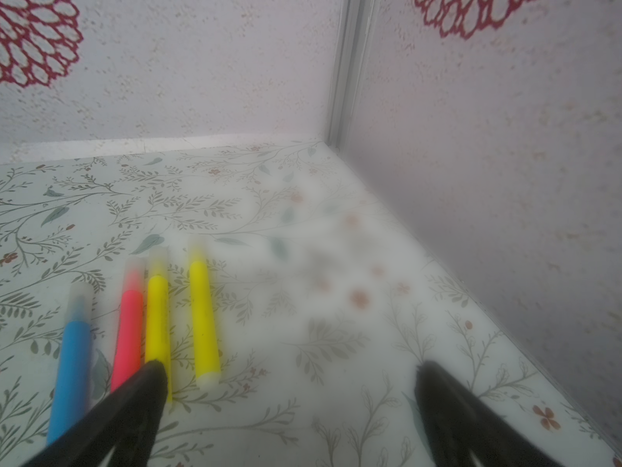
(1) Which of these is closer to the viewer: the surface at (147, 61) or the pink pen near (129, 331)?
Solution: The pink pen near (129, 331)
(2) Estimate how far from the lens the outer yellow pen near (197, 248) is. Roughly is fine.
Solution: Around 24 centimetres
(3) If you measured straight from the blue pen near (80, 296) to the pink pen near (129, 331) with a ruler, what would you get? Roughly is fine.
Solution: Around 6 centimetres
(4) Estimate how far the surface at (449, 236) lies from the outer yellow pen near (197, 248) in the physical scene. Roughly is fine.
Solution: Around 29 centimetres
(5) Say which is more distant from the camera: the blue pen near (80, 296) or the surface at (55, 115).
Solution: The surface at (55, 115)
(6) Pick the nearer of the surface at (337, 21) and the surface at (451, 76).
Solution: The surface at (451, 76)
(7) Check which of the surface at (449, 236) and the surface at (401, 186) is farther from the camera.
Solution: The surface at (401, 186)
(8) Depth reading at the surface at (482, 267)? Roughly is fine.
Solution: Around 30 centimetres
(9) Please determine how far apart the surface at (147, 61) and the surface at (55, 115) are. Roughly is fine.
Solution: Around 15 centimetres
